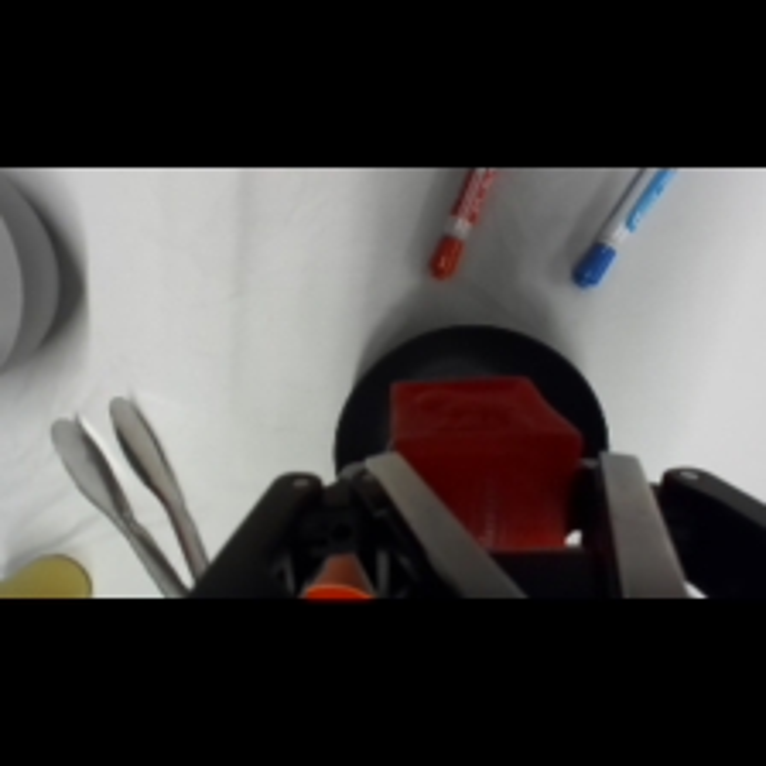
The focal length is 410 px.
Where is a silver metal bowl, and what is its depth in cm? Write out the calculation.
Position in the image: (29, 258)
Edge pixels: (29, 206), (29, 353)
Apparent size = 353 - 206 = 147 px
Real size: about 9.6 cm
Depth = focal length * real size / apparent size = 410 * 9.6 / 147 = 26.8 cm
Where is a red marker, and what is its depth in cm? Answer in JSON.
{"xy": [477, 186], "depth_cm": 27.0}
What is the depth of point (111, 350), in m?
0.323
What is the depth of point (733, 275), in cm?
29.2
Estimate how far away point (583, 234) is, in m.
0.290
